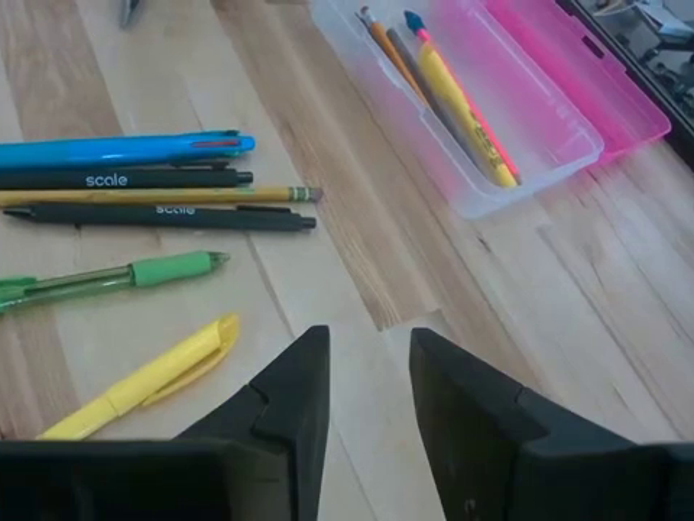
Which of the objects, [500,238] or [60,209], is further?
[500,238]

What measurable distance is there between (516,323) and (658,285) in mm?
148

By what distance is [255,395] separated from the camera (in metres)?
0.070

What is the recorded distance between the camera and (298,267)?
0.246 meters

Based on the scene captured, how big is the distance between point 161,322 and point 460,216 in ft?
0.649

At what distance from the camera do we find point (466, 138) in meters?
0.341

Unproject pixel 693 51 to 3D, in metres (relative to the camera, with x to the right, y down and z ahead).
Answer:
(2.093, -1.265, 2.925)

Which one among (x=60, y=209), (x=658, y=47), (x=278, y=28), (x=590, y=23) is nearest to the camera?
(x=60, y=209)

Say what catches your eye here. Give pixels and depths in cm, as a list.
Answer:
- green pen [52, 290]: 18.9 cm
- blue pen [94, 149]: 22.4 cm

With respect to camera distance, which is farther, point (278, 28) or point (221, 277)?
point (278, 28)

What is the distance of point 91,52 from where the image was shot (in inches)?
10.47

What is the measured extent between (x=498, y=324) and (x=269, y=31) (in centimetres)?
25.4

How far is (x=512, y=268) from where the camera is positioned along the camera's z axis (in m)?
0.306

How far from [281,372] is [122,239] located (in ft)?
0.559

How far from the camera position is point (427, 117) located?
0.295 m

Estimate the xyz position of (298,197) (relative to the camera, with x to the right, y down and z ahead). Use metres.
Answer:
(-0.027, -0.035, 0.263)

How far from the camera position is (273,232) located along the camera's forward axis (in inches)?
9.88

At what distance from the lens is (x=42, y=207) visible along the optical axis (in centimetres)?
20.3
